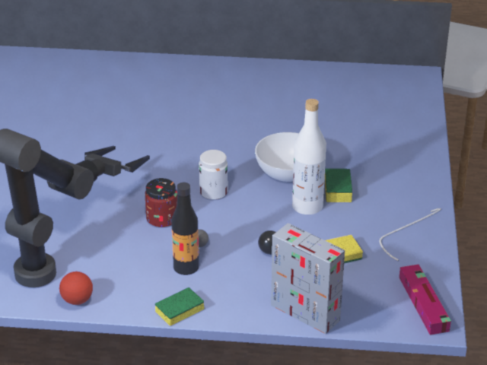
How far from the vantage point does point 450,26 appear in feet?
13.04

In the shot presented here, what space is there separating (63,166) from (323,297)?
642mm

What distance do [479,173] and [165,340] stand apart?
1.33 meters

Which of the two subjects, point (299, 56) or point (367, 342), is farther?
point (299, 56)

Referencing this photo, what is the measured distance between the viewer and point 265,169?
2.95m

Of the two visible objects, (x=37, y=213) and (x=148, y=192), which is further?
(x=148, y=192)

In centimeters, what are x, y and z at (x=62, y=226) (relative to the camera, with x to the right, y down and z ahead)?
(-43.6, 10.7, 284.0)

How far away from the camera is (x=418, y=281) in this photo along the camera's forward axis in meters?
2.63

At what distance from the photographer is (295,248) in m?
2.47

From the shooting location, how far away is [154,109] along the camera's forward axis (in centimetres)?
327.1

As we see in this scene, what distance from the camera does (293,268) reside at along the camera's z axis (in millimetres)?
2504

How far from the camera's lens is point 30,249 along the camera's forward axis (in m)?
2.61

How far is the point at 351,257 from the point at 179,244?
1.320 ft

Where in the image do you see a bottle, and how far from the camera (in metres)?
[309, 163], 2.794 metres

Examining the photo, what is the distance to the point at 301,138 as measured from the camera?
9.111 feet

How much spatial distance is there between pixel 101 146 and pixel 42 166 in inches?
23.41

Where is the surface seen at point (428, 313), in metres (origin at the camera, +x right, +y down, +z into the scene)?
(0.399, 0.284, 2.544)
